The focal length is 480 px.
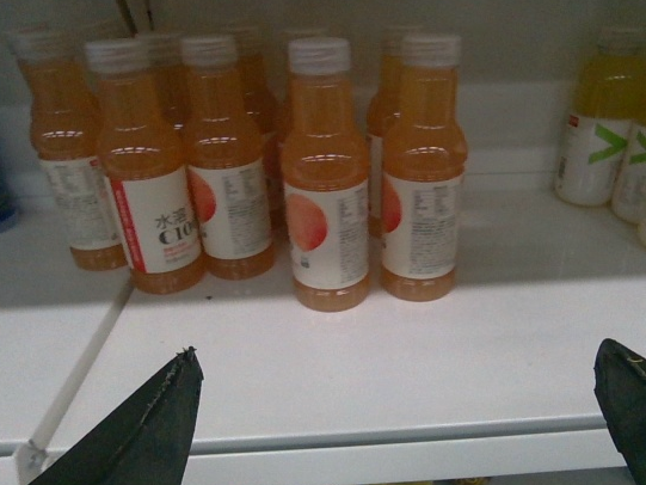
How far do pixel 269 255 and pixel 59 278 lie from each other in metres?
0.19

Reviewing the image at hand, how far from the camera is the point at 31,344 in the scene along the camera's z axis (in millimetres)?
363

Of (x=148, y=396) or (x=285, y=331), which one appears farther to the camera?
(x=285, y=331)

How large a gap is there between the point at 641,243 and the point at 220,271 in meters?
0.41

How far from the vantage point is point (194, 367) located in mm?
98

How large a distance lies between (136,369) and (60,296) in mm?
129

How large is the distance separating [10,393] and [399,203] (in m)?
0.29

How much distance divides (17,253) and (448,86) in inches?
17.34

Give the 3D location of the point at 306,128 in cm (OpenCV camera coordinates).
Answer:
(-1.1, -7.8, 33.5)

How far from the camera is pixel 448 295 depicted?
39.9cm

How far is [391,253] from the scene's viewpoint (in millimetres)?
385

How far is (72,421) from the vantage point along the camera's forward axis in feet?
0.99

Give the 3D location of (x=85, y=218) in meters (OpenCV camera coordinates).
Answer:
(-0.205, -0.021, 0.427)

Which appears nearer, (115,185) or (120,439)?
(120,439)

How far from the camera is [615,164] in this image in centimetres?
49.6

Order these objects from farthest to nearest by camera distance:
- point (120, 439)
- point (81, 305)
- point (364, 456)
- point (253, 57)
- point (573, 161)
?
point (573, 161) → point (253, 57) → point (81, 305) → point (364, 456) → point (120, 439)

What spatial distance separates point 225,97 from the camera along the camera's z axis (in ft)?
1.24

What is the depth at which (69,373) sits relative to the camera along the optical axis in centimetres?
33.2

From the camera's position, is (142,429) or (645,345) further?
(645,345)

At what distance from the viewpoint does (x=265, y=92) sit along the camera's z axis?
458 millimetres

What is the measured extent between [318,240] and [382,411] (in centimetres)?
13.1

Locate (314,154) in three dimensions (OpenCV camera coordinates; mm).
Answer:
(-5, -60, 335)

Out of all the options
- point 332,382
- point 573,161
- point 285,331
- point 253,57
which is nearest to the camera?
point 332,382
